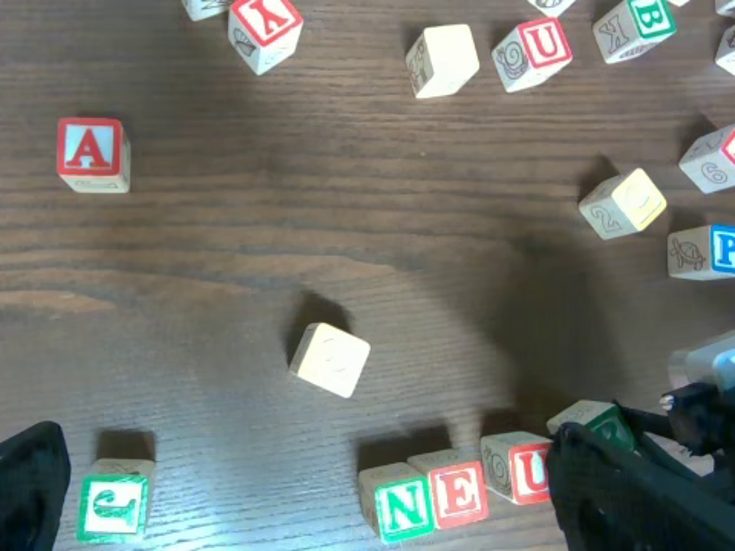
Q: If a robot sorting these two by position mixed up its rule and ordered them right-to-left instead of left-to-right, which comes first, the plain-faced cube at column 625, row 204 or the green-lettered cube at column 118, row 484?
A: The plain-faced cube.
Q: Is pulling the green-lettered cube at column 118, row 484 to the left in the photo a way to move it away from the plain-faced cube at column 625, row 204?
A: Yes.
